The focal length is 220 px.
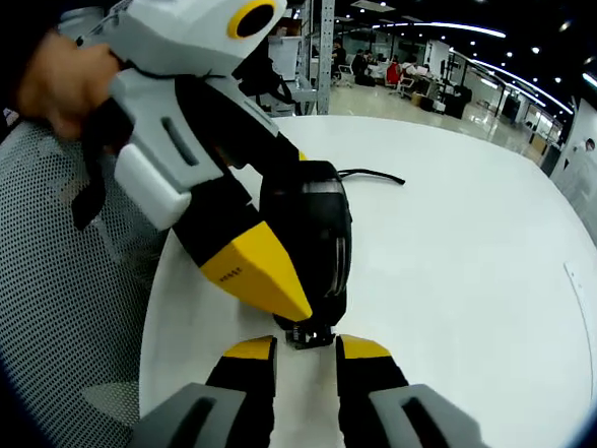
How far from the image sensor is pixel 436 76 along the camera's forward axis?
3.36m

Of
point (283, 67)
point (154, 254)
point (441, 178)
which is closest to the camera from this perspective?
point (154, 254)

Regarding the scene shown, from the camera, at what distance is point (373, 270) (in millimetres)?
161

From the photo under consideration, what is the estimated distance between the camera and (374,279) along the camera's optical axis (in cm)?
15.6

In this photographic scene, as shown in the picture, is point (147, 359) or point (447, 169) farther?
point (447, 169)

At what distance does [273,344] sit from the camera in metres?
0.09

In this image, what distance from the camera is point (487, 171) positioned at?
0.30 meters

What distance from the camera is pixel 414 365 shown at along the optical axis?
10.6cm

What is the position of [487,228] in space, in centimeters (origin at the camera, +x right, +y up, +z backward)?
(23.8, -0.1, -19.3)

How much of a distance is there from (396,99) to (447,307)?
5050 millimetres

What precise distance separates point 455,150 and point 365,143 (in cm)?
22.1

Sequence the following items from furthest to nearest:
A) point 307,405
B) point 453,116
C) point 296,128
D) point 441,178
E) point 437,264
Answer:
point 453,116, point 296,128, point 441,178, point 437,264, point 307,405

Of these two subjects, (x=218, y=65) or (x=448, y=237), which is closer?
(x=218, y=65)

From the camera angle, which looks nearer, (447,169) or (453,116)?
(447,169)

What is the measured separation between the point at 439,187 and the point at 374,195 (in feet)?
0.36

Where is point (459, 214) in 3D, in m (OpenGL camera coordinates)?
(0.194, 0.014, -0.207)

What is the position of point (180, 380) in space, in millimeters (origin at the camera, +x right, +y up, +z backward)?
(-83, -104, -100)

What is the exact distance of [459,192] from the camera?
0.24 m

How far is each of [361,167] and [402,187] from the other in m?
0.06

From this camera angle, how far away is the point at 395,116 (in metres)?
2.90

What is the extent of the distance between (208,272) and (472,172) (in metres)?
0.42

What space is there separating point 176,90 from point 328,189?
0.295 ft

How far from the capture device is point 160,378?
0.321 feet
